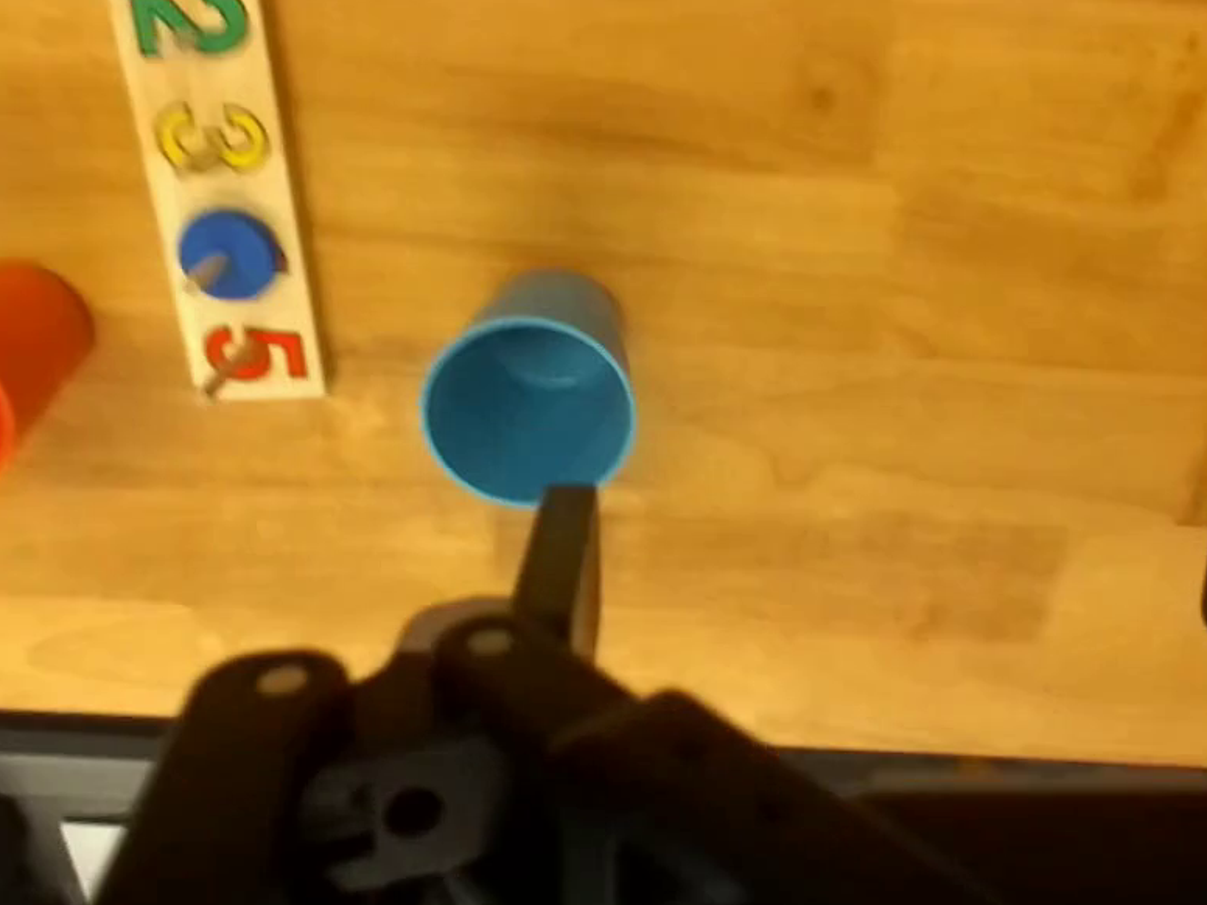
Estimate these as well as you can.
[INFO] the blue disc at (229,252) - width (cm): 4
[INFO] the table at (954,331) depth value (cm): 48
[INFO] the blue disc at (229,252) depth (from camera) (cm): 44
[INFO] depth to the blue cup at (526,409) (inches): 18
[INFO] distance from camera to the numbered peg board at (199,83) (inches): 17
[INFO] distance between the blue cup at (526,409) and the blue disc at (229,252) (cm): 13
